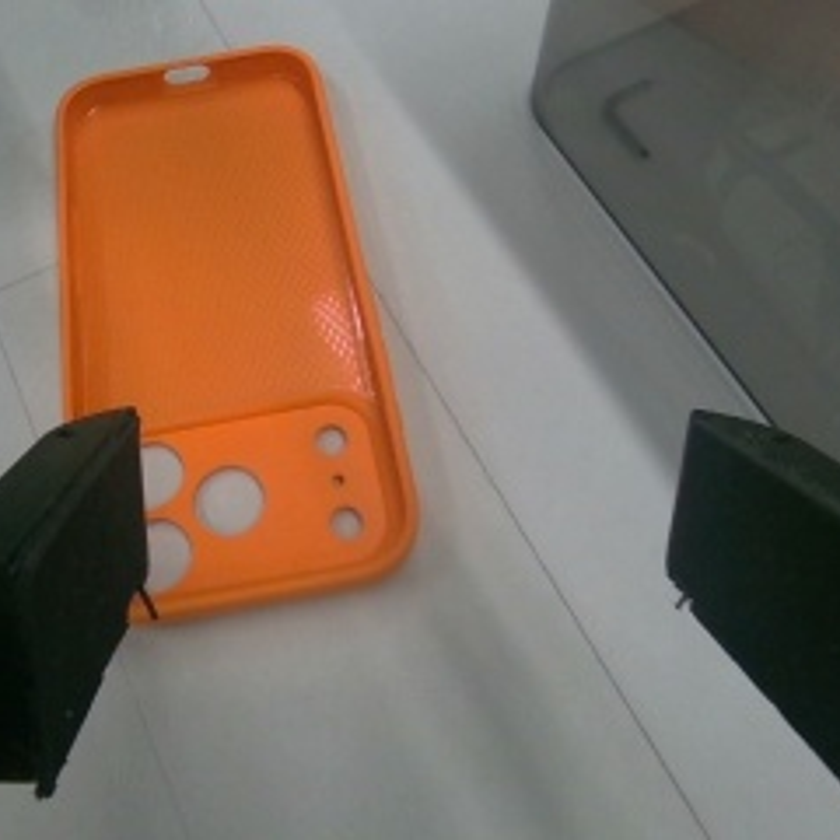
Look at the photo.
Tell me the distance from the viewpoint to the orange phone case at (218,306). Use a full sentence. The estimated depth of the orange phone case at (218,306) from the camera is 19.5 cm.
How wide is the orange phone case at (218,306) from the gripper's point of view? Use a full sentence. From the image, the width of the orange phone case at (218,306) is estimated at 7.6 cm.
